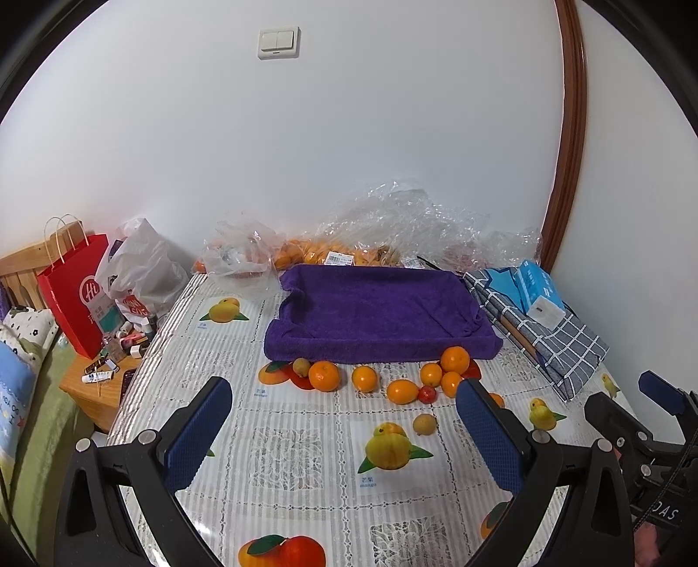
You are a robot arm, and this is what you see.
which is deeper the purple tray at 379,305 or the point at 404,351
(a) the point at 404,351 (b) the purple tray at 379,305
b
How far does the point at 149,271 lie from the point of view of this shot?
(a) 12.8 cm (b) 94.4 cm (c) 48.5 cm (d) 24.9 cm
c
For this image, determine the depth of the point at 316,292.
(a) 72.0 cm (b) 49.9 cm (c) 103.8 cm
b
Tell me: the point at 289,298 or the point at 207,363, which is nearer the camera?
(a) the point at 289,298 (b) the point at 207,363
b
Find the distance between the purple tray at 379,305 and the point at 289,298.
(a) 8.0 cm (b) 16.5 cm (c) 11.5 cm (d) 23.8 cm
b
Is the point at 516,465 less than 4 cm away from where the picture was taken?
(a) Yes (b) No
b
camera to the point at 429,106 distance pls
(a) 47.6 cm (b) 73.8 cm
a
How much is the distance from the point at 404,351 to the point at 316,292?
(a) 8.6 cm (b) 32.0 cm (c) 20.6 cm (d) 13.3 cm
c
